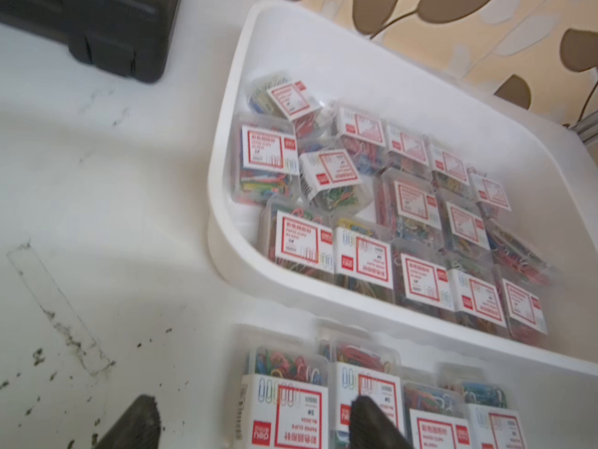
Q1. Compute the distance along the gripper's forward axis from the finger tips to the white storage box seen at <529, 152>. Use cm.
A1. 28.6 centimeters more.

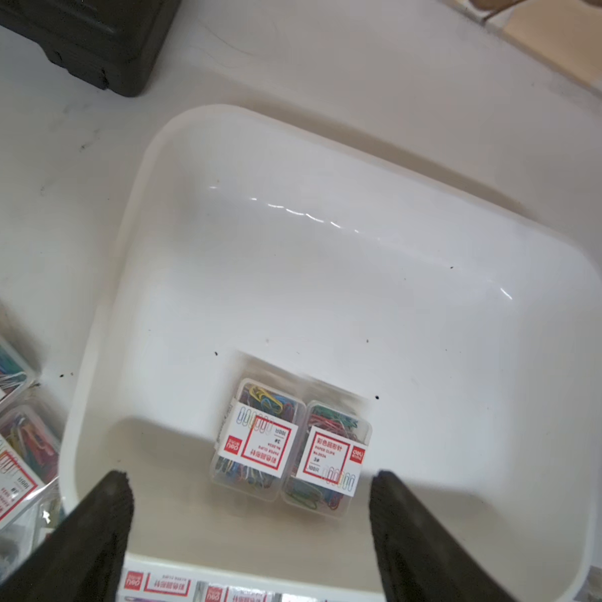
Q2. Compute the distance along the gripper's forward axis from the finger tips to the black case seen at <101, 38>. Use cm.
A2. 19.3 centimeters more.

